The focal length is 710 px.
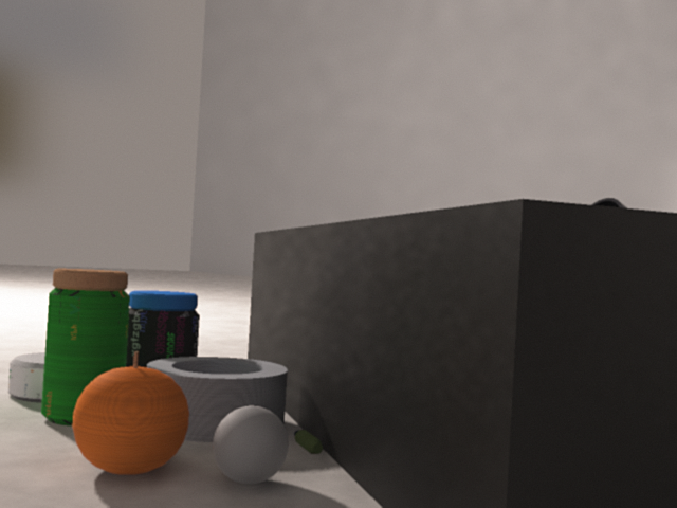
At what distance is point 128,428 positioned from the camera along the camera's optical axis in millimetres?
418

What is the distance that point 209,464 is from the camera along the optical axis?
47.7cm

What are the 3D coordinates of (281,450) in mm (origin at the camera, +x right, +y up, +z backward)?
(-34, -119, -431)

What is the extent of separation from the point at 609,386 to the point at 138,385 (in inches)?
10.69

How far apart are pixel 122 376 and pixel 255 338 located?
381mm

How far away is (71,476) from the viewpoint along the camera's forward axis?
0.434m

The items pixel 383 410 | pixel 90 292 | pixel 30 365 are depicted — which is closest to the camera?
pixel 383 410

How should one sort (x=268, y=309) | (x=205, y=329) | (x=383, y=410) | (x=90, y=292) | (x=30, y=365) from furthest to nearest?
(x=205, y=329)
(x=268, y=309)
(x=30, y=365)
(x=90, y=292)
(x=383, y=410)

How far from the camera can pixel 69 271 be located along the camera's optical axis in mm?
557

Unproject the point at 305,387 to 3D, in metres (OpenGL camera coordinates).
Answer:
(-0.028, -0.111, -0.591)

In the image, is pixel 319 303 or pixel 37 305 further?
pixel 37 305

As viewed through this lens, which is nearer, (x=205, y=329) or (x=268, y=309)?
(x=268, y=309)

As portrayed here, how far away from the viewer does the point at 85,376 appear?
553 mm

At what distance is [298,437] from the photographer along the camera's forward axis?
0.531 metres

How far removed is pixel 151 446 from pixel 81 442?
42 millimetres

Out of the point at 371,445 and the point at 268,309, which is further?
the point at 268,309

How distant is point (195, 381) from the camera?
0.533 m

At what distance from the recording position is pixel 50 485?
41.7 cm

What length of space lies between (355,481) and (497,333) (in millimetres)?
203

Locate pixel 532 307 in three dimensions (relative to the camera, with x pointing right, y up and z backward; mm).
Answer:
(78, -22, -287)

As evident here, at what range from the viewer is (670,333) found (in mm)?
306

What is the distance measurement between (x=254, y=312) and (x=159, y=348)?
199 mm

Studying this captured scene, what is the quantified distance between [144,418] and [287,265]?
11.09 inches
